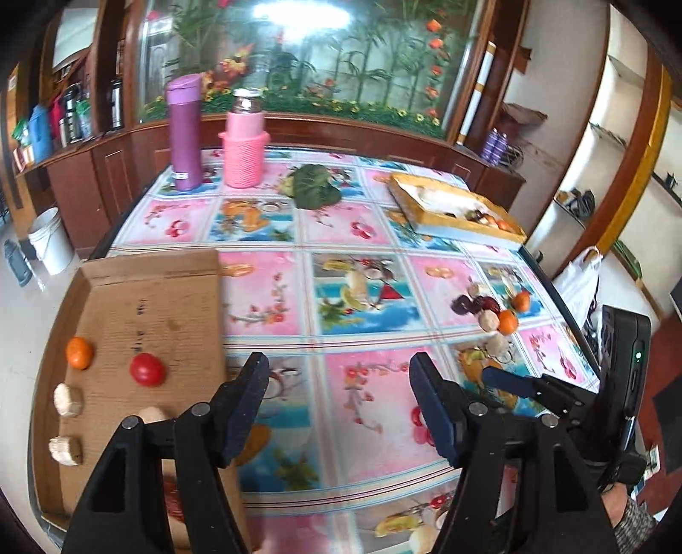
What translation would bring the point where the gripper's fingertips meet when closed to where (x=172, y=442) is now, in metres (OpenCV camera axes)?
(-0.053, 0.015, -0.070)

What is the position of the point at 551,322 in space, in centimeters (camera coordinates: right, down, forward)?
(37.8, 6.3, 35.2)

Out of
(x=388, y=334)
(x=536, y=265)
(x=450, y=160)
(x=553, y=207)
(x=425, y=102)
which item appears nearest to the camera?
(x=388, y=334)

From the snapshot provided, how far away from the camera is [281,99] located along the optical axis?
3.409 ft

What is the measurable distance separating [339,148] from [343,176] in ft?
2.71

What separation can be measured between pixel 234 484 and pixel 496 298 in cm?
41.3

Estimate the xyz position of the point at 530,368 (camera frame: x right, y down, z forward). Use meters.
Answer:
(0.260, 0.112, 0.276)

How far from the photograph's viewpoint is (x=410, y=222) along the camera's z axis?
1.461 feet

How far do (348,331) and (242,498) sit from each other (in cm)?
19.4

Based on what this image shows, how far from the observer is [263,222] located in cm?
37.6

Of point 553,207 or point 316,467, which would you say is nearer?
point 316,467

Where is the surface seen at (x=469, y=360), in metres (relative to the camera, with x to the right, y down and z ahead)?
(0.153, 0.087, 0.273)

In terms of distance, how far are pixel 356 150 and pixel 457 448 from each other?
1.40m

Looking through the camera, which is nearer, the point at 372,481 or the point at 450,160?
the point at 372,481

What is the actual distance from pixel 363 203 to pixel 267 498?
0.47 m

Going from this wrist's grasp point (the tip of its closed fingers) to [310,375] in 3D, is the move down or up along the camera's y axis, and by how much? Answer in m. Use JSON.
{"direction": "down", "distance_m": 0.047}

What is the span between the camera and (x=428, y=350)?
27.3cm

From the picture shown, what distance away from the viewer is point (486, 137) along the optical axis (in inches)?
48.27

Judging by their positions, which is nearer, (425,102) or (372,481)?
(372,481)

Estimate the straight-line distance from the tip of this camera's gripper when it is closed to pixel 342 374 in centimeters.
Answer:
11.7

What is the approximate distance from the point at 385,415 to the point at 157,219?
43.0 cm

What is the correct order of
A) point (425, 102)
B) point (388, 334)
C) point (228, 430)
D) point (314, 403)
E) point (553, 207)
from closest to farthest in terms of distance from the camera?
point (228, 430) → point (314, 403) → point (388, 334) → point (553, 207) → point (425, 102)

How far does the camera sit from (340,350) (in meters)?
0.26

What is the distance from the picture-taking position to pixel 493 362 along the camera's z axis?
0.28m

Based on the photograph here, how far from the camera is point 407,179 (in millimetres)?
535

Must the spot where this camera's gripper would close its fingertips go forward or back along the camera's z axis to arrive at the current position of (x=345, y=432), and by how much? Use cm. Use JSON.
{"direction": "forward", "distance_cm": 6.8}

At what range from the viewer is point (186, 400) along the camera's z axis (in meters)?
0.18
